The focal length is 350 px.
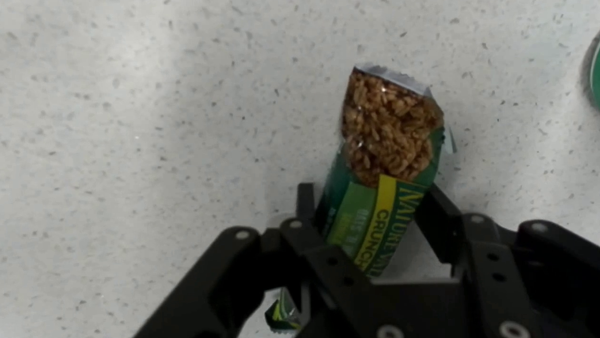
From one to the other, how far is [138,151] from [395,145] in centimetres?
10.7

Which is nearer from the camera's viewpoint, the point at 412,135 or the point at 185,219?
the point at 412,135

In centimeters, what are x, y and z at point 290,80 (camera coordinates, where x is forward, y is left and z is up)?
(14.6, 0.4, 3.7)

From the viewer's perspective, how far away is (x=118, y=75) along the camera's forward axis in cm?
13.7

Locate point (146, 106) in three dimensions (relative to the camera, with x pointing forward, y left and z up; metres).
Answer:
(0.143, 0.063, 0.026)

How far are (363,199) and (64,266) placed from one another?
14.5 cm

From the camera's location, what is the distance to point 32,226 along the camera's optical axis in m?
0.157

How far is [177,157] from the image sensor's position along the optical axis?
15.3 centimetres

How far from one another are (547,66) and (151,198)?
190 millimetres

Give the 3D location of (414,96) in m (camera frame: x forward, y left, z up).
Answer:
(0.130, -0.043, 0.027)

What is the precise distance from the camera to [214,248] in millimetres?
109

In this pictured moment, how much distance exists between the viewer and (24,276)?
6.54 inches

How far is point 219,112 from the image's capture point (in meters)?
0.147

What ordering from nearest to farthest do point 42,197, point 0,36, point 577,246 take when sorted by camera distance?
point 577,246 < point 0,36 < point 42,197

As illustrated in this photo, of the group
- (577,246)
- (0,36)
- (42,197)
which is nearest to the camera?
(577,246)

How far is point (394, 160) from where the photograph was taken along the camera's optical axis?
0.132 metres

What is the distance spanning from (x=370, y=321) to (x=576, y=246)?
78mm

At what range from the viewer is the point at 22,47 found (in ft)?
0.423

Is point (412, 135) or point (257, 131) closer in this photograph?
point (412, 135)

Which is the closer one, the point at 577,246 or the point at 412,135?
the point at 577,246

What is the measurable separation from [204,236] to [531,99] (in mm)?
170

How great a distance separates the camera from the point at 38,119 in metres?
0.139

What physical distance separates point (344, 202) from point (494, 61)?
93 mm
